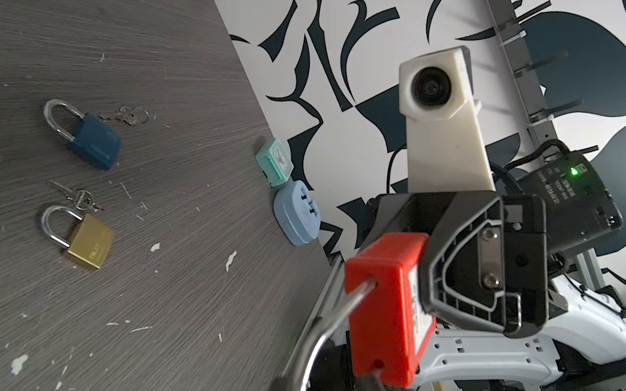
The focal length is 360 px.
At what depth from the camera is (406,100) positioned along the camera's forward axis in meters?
0.196

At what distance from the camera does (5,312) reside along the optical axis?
0.229m

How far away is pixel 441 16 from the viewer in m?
0.628

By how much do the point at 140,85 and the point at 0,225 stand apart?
8.48 inches

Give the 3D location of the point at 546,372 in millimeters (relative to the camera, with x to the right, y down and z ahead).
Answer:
(281, 199, 422)

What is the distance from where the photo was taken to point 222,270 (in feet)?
1.405

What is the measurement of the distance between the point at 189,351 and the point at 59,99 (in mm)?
238

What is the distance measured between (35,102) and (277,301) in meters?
0.349

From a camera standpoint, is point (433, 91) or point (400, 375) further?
point (433, 91)

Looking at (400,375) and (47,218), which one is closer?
(400,375)

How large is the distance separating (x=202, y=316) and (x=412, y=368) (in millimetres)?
305

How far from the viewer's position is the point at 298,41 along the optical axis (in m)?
0.704

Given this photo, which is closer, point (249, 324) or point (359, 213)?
point (249, 324)

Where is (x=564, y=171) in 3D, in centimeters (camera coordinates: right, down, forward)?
(16.9, -1.5, 23.6)

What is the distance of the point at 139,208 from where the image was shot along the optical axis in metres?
0.350

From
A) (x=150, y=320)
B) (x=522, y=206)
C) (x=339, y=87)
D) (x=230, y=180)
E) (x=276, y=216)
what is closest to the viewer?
(x=522, y=206)

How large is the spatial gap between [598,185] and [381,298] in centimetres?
19.9

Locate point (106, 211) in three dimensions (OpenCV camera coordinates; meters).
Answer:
(-0.180, 0.013, 0.318)

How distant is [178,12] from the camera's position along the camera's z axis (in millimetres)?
537

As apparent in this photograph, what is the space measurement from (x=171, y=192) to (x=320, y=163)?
0.399 metres

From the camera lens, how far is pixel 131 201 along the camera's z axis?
34.5cm

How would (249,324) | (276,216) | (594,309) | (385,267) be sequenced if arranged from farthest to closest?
(276,216)
(249,324)
(594,309)
(385,267)

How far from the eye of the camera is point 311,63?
2.321 ft
